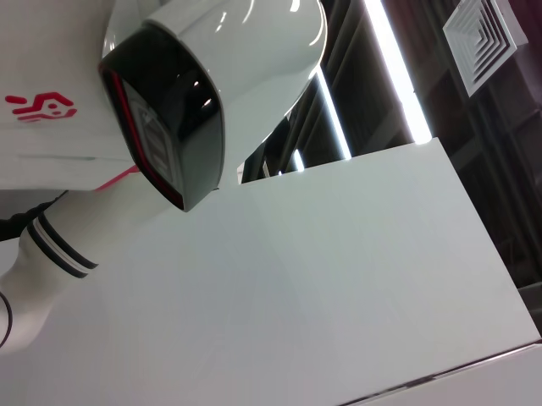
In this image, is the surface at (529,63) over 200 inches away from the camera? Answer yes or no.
No.
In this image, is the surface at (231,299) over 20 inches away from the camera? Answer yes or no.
Yes.
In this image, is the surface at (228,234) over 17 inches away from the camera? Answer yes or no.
Yes.
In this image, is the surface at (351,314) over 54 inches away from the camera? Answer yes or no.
No.
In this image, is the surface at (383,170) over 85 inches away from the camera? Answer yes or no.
No.
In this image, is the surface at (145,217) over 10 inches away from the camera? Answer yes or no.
Yes.
